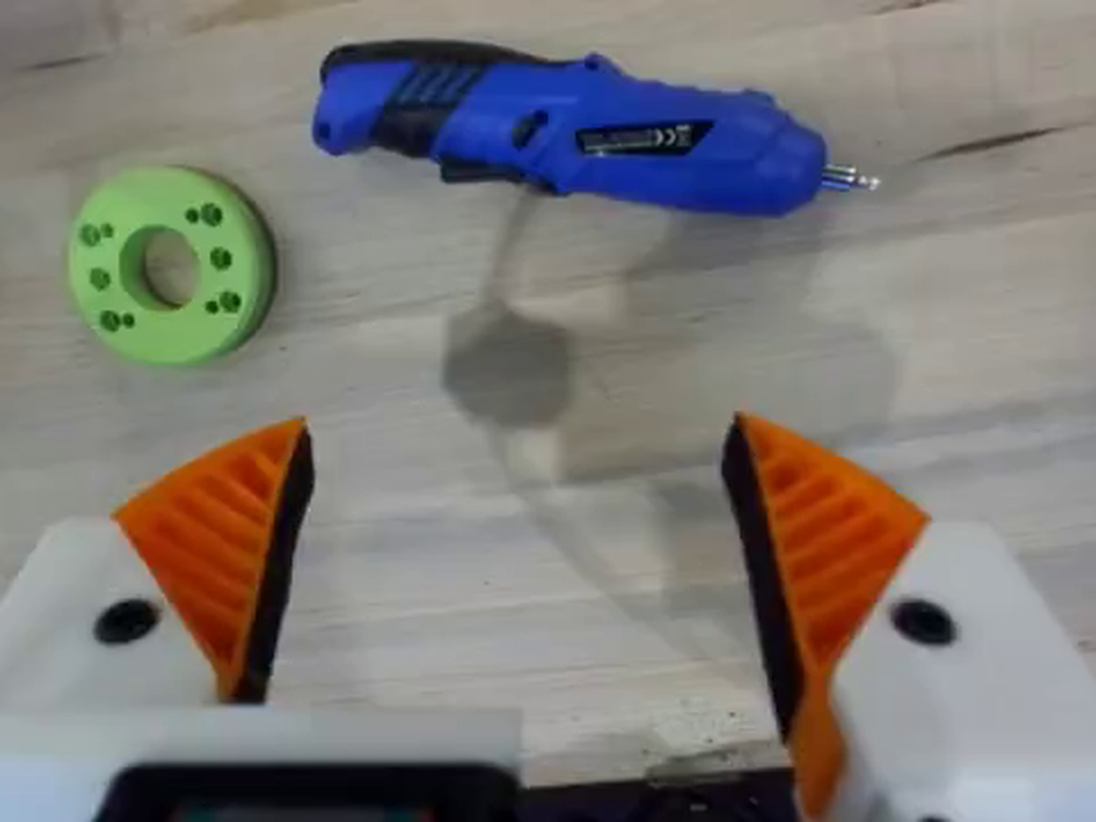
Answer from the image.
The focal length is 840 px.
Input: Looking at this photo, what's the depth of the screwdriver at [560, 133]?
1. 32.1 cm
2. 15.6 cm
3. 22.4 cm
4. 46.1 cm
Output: 1
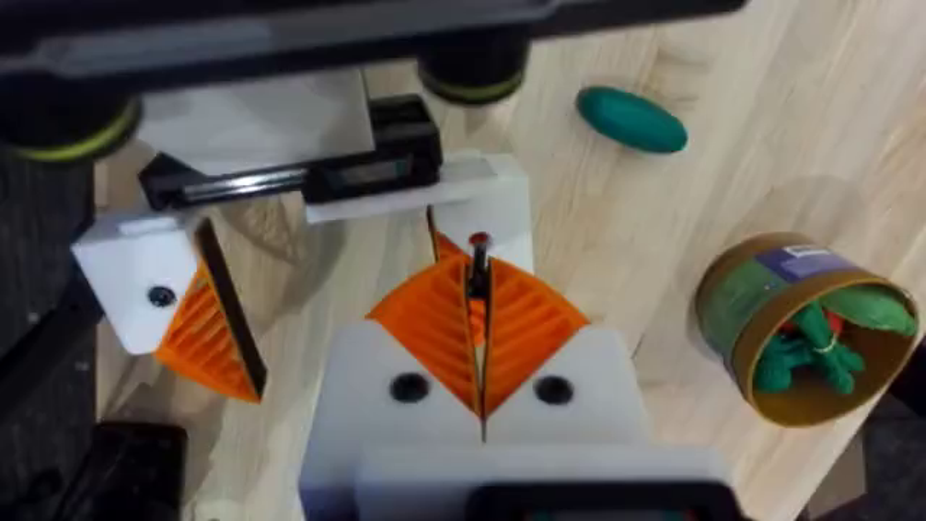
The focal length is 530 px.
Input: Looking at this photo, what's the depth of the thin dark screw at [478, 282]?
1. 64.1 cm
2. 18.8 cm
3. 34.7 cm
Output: 2
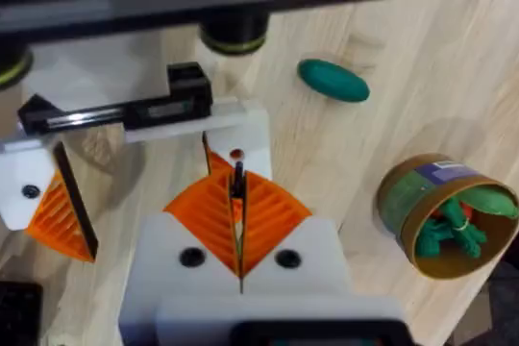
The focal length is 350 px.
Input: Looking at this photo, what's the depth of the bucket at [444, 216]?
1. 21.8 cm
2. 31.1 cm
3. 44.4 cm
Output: 3
